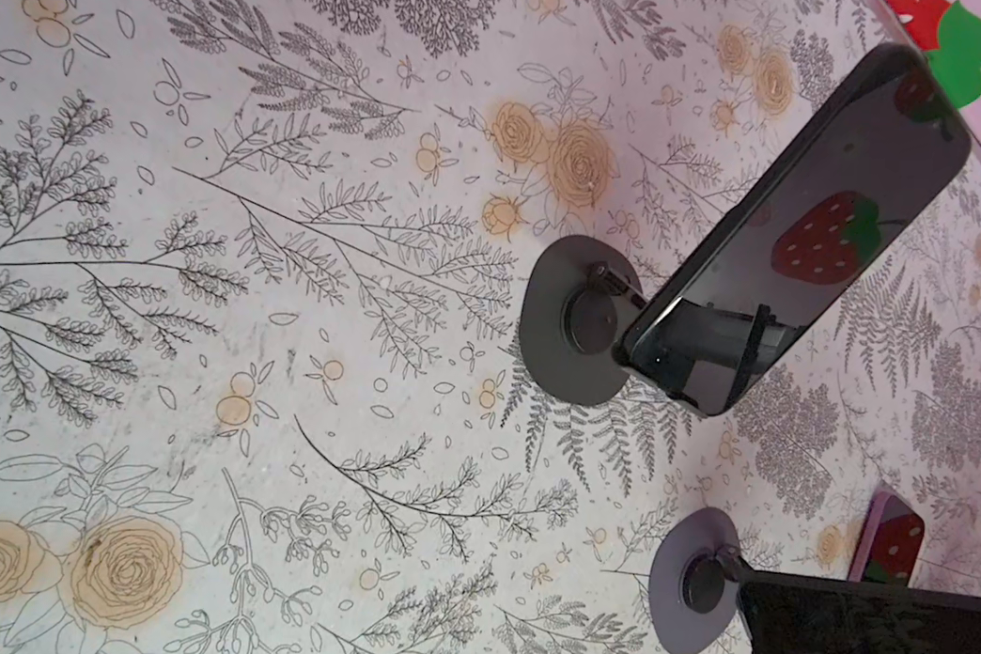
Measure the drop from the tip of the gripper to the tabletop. 17.7 centimeters
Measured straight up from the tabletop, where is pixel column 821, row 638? 8.4 centimeters
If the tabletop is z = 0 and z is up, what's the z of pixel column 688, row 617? 0.0 centimeters
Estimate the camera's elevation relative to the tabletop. 25.7 centimeters
